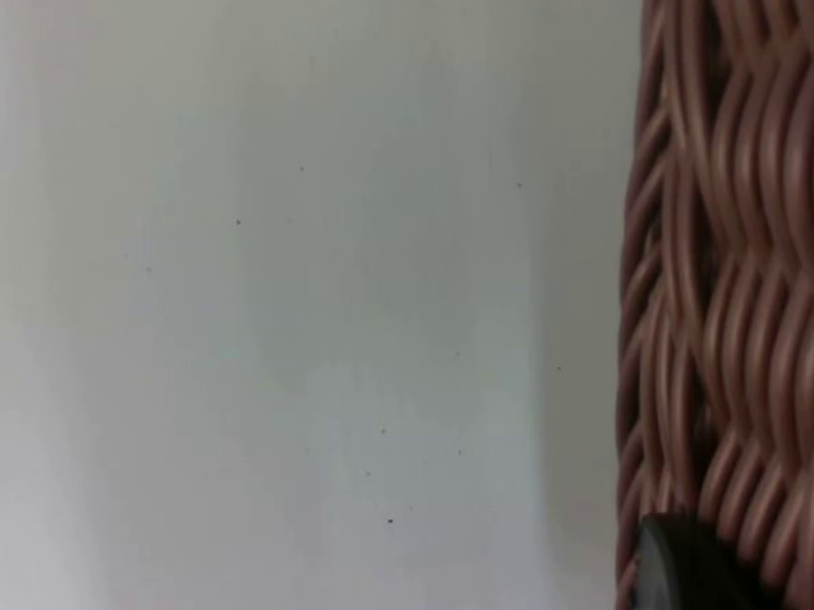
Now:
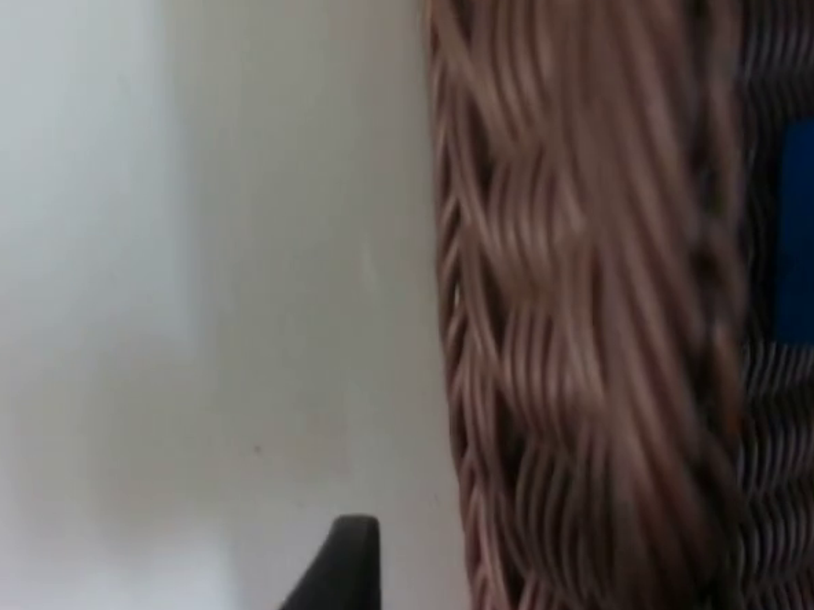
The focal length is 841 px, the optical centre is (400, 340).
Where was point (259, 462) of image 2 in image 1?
out of view
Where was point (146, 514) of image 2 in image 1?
out of view
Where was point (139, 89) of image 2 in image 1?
out of view
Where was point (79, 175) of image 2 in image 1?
out of view
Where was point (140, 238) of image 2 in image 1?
out of view
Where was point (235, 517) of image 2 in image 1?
out of view
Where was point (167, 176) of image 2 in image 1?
out of view
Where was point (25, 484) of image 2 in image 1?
out of view
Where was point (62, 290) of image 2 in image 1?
out of view
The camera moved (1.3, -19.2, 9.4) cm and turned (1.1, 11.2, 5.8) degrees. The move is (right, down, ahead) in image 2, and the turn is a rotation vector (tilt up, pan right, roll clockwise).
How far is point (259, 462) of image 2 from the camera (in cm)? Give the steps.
In image 1: out of view, so can't triangulate
Depth by eye ≈ 14.6 cm
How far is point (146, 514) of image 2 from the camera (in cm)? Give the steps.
In image 1: out of view, so can't triangulate
Depth by eye ≈ 13.5 cm
